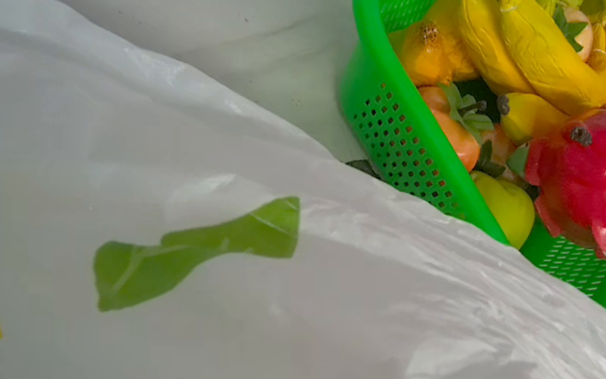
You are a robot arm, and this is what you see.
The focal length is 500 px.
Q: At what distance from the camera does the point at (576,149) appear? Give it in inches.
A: Roughly 10.7 inches.
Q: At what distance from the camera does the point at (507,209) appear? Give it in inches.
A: Roughly 12.2 inches.
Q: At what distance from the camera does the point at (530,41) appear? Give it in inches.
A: Roughly 12.1 inches.
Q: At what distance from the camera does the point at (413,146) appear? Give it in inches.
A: Roughly 11.5 inches.
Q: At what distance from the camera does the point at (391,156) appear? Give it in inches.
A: Roughly 12.6 inches.
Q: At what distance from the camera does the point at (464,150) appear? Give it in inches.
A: Roughly 11.9 inches.
